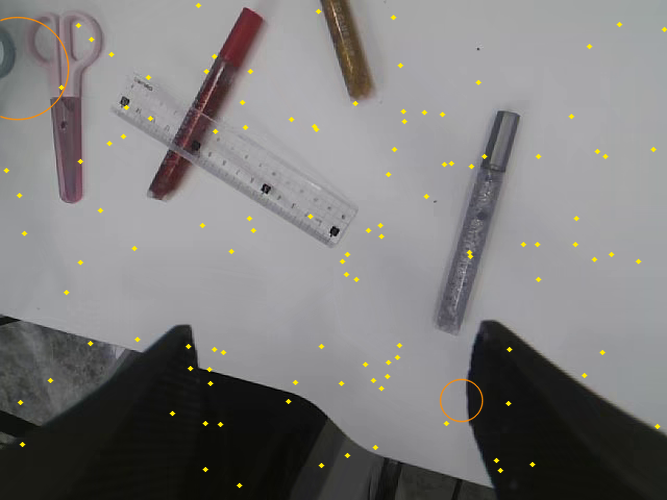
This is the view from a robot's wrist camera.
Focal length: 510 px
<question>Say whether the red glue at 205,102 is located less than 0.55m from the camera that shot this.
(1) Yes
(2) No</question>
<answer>1</answer>
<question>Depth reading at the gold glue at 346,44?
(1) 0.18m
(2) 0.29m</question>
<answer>2</answer>
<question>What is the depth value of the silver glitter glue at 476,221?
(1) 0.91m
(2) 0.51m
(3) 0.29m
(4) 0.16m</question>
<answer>3</answer>
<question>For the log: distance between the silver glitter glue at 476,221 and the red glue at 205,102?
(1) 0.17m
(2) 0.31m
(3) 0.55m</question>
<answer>1</answer>
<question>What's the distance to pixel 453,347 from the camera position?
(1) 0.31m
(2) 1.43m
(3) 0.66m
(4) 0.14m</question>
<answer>1</answer>
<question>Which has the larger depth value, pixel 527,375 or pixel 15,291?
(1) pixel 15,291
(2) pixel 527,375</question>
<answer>1</answer>
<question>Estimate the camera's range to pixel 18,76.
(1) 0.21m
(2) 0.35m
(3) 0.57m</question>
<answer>2</answer>
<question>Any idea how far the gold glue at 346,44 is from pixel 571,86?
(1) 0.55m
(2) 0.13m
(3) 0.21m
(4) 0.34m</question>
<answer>2</answer>
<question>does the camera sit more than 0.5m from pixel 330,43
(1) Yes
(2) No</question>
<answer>2</answer>
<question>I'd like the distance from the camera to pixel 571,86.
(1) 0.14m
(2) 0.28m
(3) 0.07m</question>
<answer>2</answer>
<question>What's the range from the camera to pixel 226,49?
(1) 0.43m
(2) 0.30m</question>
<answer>2</answer>
